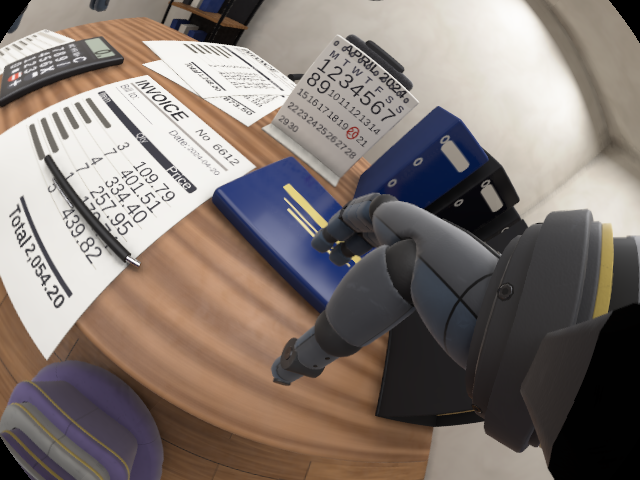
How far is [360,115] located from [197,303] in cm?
53.1

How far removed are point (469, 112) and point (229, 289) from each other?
7.239 feet

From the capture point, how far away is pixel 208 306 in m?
0.267

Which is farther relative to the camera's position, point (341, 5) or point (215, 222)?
point (341, 5)

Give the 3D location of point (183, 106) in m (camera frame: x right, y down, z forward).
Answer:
(-0.326, -0.319, 0.407)

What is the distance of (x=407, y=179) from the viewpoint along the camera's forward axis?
1.549 feet

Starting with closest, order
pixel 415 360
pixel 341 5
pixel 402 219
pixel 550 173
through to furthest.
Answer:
1. pixel 402 219
2. pixel 415 360
3. pixel 341 5
4. pixel 550 173

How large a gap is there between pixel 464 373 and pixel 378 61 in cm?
169.8

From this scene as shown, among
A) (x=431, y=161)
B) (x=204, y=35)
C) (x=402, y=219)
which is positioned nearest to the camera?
(x=402, y=219)

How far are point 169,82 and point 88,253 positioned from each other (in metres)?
0.522

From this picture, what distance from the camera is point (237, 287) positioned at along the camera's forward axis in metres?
0.307

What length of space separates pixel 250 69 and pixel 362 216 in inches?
38.43

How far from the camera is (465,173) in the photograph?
16.34 inches

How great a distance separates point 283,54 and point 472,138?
2035 mm

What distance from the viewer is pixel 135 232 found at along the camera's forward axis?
0.240 meters

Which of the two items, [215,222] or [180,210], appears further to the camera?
[215,222]

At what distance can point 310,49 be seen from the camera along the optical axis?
1.503 metres

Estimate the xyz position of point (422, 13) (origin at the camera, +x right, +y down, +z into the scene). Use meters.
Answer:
(0.827, -1.828, 1.027)

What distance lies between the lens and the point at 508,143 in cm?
147.5

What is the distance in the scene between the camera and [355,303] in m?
0.074

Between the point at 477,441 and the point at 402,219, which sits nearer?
the point at 402,219

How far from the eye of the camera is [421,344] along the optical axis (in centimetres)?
35.5

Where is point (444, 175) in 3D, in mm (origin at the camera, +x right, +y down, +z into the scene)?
(276, -143, 436)
